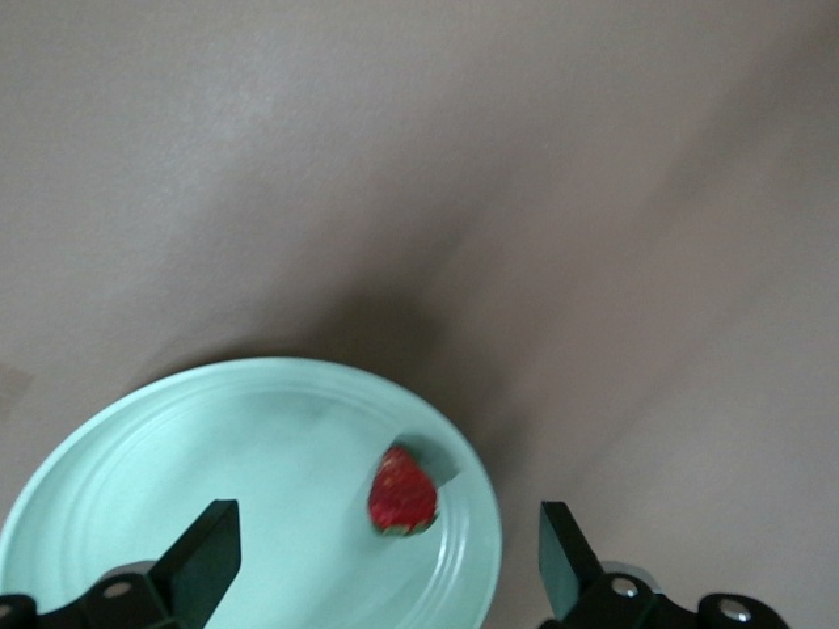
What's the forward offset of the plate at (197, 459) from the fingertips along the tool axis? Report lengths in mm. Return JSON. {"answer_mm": 47}
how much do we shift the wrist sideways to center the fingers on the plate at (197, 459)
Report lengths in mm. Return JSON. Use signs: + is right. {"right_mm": -84}
